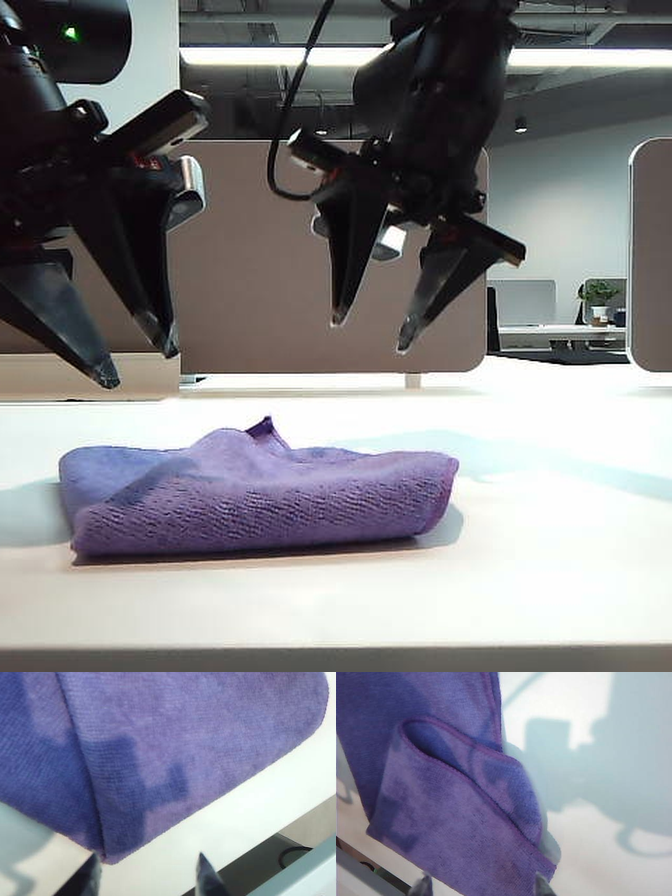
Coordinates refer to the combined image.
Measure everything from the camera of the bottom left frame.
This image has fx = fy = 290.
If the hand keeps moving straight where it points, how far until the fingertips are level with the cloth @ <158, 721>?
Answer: The along-axis distance from the fingertips to the cloth @ <158, 721> works out to 8.1 centimetres.
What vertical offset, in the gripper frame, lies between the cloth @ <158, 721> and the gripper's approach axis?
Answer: To line the gripper up with the cloth @ <158, 721> in its own frame, it must move 1.5 centimetres up.
